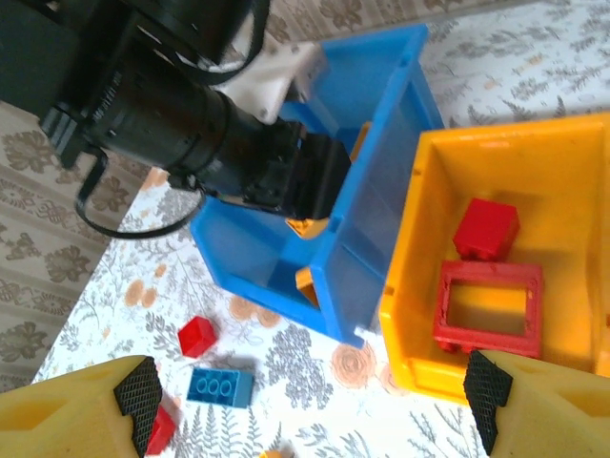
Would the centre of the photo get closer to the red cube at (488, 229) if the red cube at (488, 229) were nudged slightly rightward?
No.
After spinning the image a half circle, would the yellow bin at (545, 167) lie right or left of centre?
Left.
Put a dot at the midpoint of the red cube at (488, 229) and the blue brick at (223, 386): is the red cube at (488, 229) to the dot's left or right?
Right.
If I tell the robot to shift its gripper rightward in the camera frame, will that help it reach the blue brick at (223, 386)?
No.
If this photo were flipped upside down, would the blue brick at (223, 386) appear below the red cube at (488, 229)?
No.
